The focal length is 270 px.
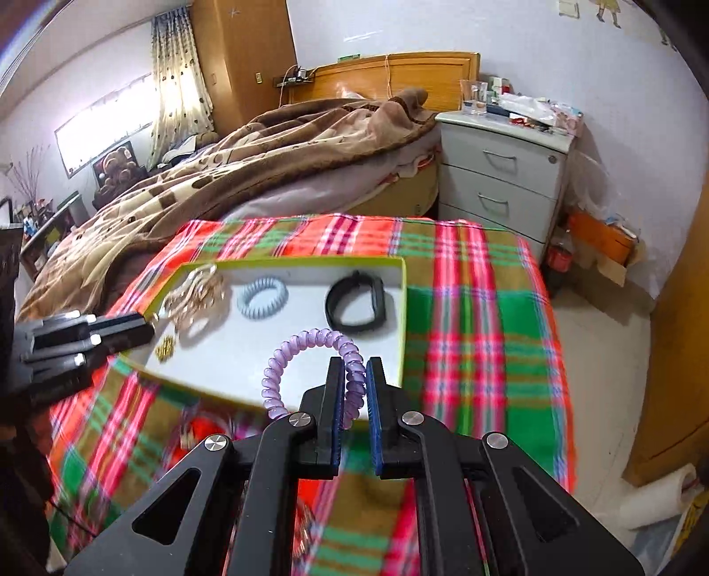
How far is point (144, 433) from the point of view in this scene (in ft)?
0.577

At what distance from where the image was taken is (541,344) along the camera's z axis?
0.194 meters

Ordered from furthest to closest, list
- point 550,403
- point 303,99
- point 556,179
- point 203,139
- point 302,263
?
point 203,139
point 303,99
point 556,179
point 302,263
point 550,403

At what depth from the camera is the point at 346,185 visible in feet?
2.058

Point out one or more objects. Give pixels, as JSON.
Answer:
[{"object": "purple coil band", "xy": [310, 350]}]

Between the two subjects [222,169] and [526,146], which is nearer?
[526,146]

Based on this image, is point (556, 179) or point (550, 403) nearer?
point (550, 403)

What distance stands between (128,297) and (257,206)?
33.2 centimetres

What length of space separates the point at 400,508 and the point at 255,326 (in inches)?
8.00

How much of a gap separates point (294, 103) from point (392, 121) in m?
1.403

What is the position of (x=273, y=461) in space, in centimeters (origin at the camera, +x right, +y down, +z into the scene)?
(-2.1, 4.3, 6.0)

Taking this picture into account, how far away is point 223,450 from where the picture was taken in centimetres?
6.2

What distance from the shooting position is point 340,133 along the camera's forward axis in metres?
0.913

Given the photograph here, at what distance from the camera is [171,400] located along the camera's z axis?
0.655 feet

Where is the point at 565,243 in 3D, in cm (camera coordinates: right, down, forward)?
(72.2, -18.2, 70.5)

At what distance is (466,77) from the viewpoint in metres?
0.768

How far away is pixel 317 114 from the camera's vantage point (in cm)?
110.2

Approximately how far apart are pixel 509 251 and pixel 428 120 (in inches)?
26.37
